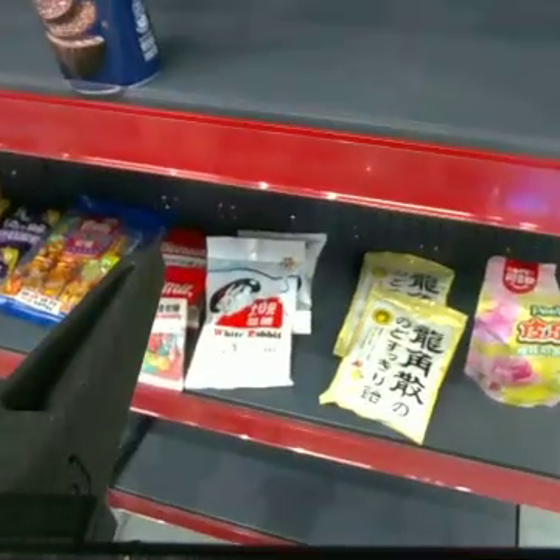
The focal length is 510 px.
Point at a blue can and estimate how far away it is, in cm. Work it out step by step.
Pixel: (97, 30)
Opposite edges: (53, 46), (156, 46)
Apparent size = 156 - 53 = 103 px
Real size ~ 6.0 cm
Depth = focal length * real size / apparent size = 510 * 6.0 / 103 = 29.7 cm
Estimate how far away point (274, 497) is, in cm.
99.0
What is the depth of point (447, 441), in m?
0.618
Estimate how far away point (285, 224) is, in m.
0.818
